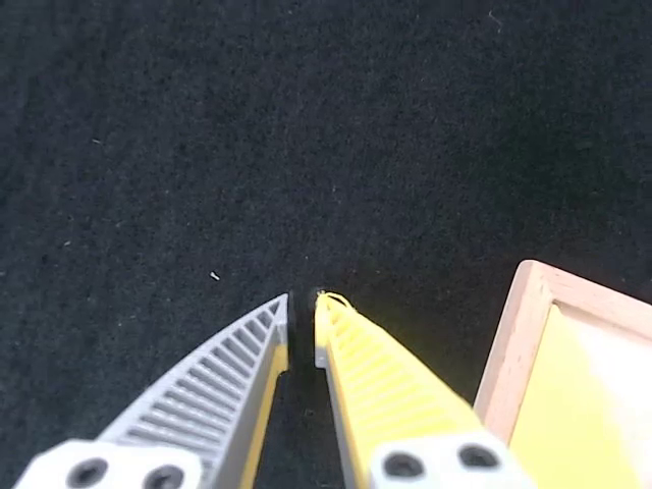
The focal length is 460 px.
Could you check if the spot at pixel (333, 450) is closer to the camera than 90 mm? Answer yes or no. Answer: No
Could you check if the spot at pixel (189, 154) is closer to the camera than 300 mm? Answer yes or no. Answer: Yes
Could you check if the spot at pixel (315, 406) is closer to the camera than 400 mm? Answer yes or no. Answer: Yes
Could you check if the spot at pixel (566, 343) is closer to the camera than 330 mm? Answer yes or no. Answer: Yes
